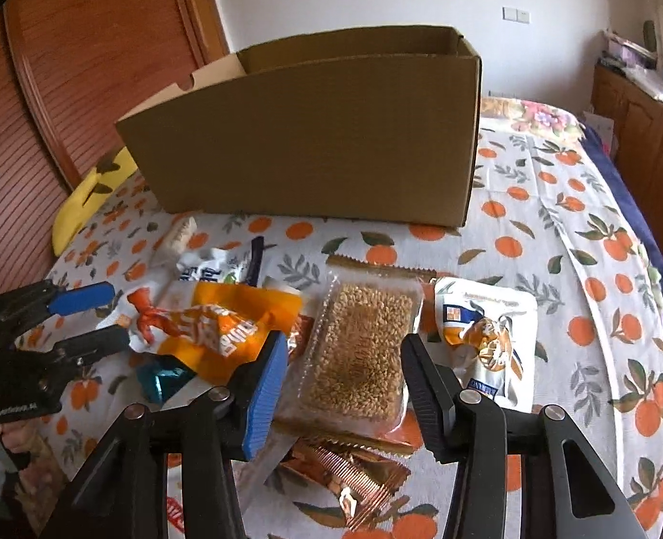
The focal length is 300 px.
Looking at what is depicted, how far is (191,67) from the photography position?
2.829ft

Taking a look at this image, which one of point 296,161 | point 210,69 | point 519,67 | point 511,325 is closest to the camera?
point 511,325

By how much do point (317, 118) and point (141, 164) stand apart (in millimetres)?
195

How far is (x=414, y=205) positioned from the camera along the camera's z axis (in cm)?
19.4

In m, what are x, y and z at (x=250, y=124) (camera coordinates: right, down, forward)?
(-0.054, -0.095, 0.174)

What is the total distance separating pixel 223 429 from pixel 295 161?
17.0 cm

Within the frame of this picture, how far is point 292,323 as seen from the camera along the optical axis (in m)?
0.147

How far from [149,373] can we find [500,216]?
0.264m

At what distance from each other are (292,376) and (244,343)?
0.028 metres

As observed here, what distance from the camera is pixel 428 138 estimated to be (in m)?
0.150

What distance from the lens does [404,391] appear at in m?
0.120

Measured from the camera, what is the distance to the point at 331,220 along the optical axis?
229mm

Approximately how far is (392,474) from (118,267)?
0.987 ft

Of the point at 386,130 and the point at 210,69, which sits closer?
the point at 386,130

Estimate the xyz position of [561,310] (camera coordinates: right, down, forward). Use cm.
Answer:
(14.1, 2.6, 14.1)

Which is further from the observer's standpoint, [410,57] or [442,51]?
[442,51]

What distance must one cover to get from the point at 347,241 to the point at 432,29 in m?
0.278

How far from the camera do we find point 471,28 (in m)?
1.166

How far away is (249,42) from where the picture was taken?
1584 millimetres

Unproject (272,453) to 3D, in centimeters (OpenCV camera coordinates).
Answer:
(-2.9, 8.8, 11.9)

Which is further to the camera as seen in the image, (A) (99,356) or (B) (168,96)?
(B) (168,96)

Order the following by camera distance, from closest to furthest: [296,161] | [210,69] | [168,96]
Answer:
1. [296,161]
2. [168,96]
3. [210,69]

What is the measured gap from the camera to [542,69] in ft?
3.855
